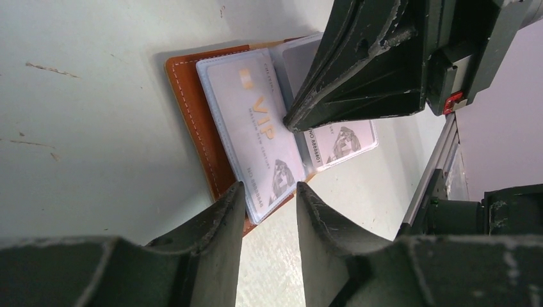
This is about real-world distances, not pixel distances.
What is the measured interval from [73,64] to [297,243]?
0.554 feet

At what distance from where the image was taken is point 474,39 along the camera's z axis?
4.29 inches

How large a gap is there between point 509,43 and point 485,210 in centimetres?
34.7

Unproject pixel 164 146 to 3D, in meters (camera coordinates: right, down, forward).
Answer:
(-0.053, -0.004, 0.134)

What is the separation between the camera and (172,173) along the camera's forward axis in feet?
0.45

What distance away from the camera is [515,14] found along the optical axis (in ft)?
0.30

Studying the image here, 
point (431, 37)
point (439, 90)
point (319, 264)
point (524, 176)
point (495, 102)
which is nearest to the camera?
point (319, 264)

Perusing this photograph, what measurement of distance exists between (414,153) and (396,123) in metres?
0.08

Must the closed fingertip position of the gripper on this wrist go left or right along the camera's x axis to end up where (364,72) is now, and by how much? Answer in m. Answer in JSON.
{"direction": "right", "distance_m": 0.049}

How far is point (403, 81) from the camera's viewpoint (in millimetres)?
143

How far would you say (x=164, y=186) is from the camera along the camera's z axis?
0.435 feet

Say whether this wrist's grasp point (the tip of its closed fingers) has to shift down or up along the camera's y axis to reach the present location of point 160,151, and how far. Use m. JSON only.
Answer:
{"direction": "up", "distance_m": 0.019}

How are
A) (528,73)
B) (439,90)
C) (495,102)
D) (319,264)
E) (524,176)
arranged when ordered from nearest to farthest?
(319,264), (439,90), (528,73), (495,102), (524,176)

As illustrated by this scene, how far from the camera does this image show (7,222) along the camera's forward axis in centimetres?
9.3

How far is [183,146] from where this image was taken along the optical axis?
0.461 feet

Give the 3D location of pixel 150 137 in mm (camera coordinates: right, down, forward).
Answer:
(-58, -8, 129)

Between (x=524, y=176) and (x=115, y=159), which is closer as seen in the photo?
(x=115, y=159)

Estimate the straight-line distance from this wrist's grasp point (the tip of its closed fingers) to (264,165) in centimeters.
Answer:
1.9

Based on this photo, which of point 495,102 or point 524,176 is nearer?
point 495,102

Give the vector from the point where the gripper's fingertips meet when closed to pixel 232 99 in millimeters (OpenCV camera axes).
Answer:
(-21, -48, 1)

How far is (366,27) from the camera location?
0.365 feet

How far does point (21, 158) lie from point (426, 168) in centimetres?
49.4

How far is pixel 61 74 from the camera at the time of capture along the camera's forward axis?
0.10 meters

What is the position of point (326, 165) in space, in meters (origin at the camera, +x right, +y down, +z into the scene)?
(0.039, 0.008, 0.200)

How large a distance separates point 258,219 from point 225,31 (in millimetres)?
113

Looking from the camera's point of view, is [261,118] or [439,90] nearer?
[439,90]

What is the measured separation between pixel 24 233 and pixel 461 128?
0.74 m
